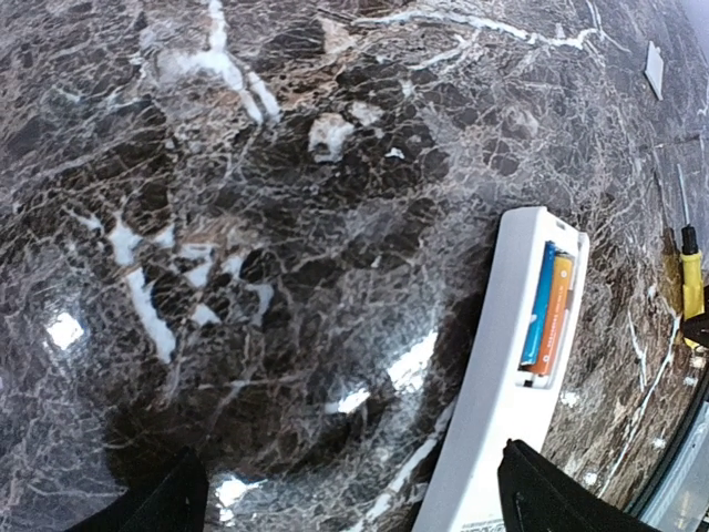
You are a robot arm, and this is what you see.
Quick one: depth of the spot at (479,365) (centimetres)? ~12 cm
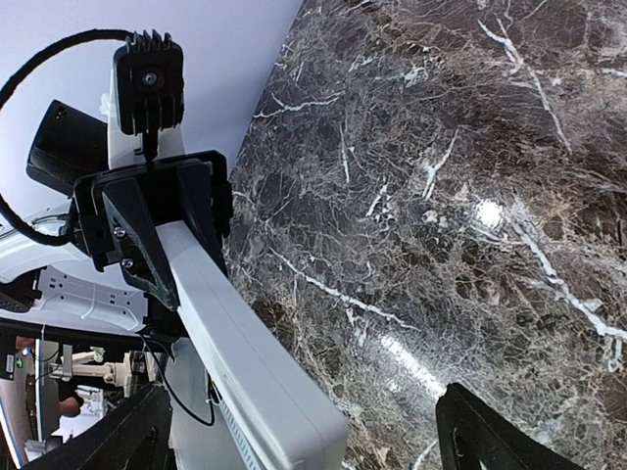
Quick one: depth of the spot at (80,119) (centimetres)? ~20 cm
